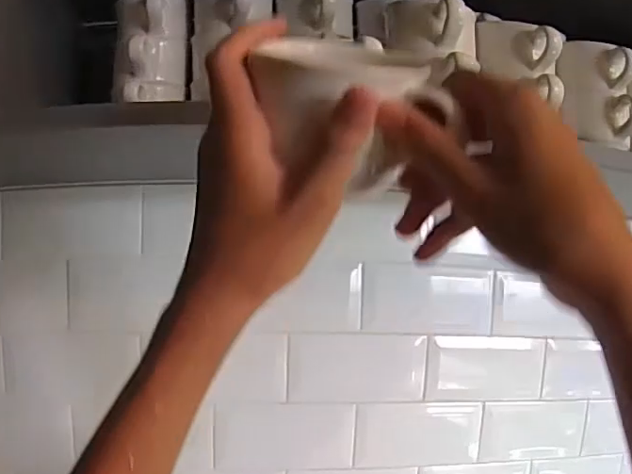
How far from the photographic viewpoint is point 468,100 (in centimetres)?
24.2

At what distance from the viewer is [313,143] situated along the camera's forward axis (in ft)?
0.808

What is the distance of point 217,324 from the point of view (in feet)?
0.824

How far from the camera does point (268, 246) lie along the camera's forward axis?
25.3cm

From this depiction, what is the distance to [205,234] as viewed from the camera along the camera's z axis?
264mm

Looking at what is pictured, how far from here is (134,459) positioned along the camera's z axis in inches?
8.98
